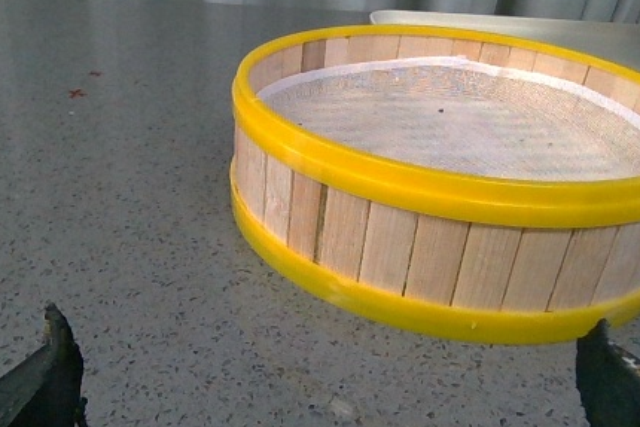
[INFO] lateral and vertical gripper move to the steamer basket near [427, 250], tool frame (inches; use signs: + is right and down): [1.8, 1.6]
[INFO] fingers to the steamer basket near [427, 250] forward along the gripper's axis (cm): 10.0
